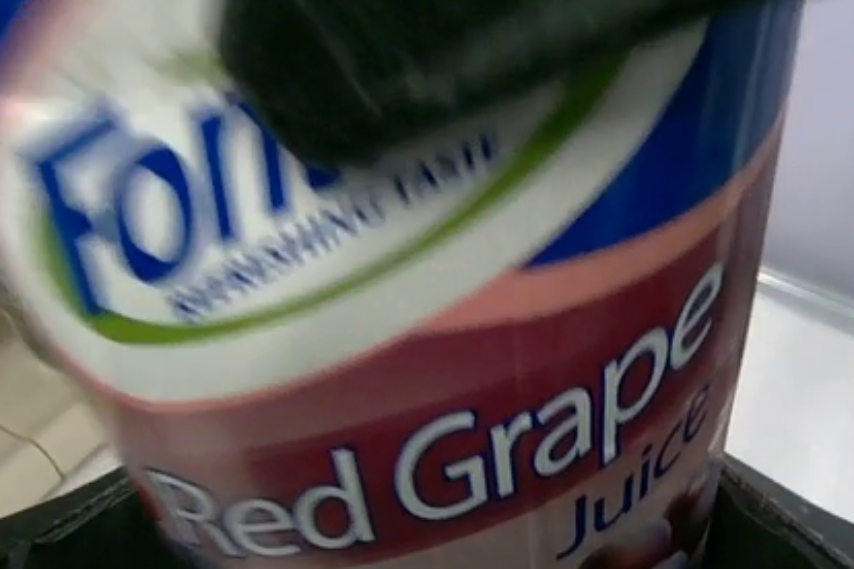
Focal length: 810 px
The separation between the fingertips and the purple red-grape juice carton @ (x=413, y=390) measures 84 millimeters.
